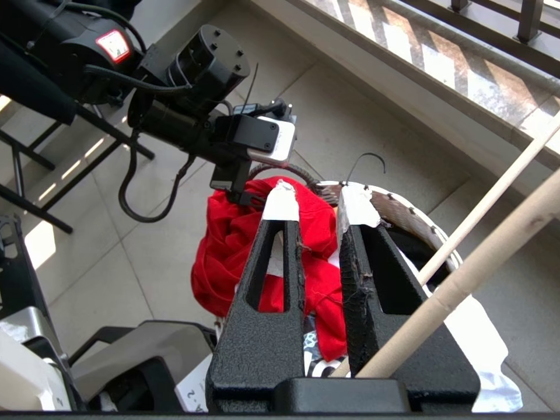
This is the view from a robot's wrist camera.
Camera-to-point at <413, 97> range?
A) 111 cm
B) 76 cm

B

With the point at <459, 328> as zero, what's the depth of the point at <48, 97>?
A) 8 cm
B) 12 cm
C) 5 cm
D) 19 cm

D

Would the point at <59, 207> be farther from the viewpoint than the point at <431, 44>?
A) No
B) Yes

B

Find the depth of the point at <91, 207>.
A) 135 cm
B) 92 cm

A

